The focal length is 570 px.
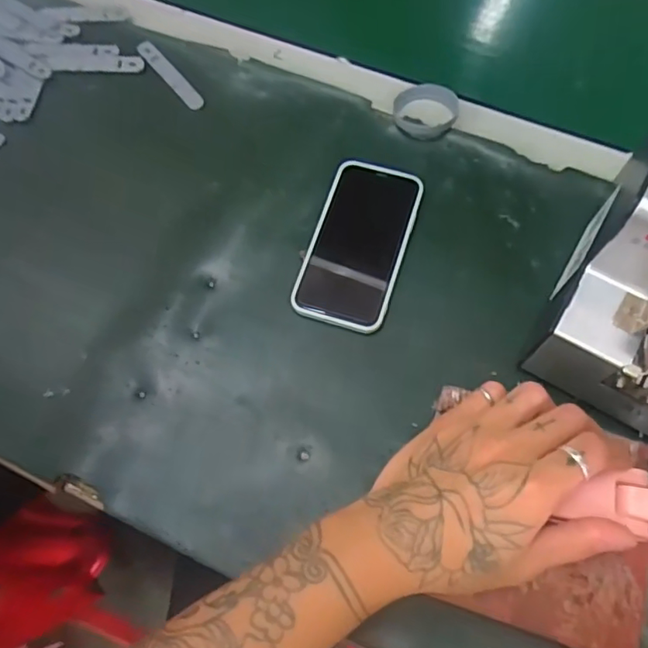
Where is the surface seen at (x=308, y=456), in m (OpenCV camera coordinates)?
(-0.012, 0.096, 0.413)

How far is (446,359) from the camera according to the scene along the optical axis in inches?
17.15

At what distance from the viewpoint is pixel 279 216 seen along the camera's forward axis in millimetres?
478

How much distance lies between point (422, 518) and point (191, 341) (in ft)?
0.73

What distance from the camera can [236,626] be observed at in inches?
11.94

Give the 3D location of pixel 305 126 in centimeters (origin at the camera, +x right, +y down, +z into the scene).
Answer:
(-1.6, -17.6, 50.8)

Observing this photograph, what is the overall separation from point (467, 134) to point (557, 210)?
10.2cm

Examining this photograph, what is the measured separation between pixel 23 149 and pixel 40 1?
0.556 feet

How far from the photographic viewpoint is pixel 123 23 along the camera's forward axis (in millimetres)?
551

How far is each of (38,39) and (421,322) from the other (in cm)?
45.5

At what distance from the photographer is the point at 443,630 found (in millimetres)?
364

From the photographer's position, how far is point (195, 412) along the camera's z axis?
421mm

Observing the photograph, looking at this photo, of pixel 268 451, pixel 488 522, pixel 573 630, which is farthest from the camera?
pixel 268 451

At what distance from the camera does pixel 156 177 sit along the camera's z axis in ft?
1.62

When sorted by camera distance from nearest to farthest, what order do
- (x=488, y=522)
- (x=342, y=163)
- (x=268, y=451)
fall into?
(x=488, y=522), (x=268, y=451), (x=342, y=163)

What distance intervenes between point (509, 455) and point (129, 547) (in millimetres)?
955

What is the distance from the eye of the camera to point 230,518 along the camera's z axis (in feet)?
1.27

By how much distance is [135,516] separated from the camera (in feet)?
1.26

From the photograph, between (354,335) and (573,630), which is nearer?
(573,630)

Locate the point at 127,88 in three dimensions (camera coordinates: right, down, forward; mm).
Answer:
(-183, -219, 530)

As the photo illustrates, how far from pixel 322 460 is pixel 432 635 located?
5.19 inches

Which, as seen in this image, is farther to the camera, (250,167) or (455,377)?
(250,167)

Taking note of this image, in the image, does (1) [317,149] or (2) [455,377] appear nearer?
(2) [455,377]
